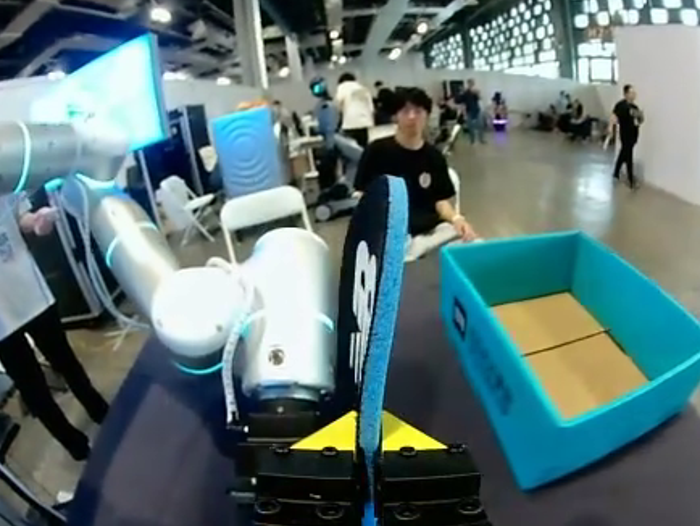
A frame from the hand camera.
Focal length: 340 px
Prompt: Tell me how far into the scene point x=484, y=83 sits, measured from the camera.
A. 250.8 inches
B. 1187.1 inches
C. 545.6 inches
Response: A. 250.8 inches

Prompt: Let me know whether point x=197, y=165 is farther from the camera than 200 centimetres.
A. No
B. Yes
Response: B. Yes

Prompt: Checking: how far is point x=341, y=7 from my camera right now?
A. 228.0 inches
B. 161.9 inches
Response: A. 228.0 inches

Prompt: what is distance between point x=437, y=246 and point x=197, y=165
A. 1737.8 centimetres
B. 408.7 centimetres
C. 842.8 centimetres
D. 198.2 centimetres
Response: B. 408.7 centimetres

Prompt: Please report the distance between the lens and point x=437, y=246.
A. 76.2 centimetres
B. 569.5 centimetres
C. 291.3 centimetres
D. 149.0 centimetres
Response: D. 149.0 centimetres

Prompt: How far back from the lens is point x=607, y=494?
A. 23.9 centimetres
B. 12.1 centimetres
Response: A. 23.9 centimetres

